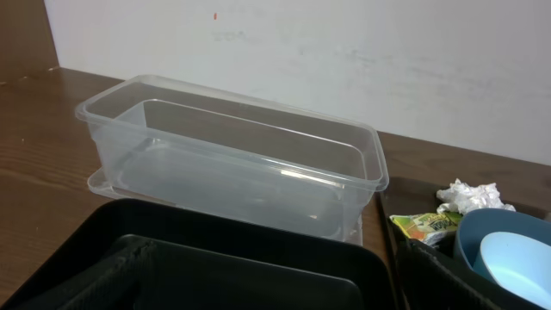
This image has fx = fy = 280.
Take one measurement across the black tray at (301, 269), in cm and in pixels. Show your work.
Real span ≈ 26.5 cm
Edge pixels: (53, 254), (374, 254)
Span in pixels = 374 − 53 = 321 px
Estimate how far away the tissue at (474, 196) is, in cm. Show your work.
Real span ≈ 8.9 cm
Edge pixels: (436, 196), (498, 196)
Span in pixels = 498 − 436 = 62 px
Distance = focal length × real span / span in pixels = 280 × 8.9 / 62 = 40.2 cm
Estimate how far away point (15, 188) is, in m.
0.310
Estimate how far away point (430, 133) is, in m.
0.602
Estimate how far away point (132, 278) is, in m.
0.080
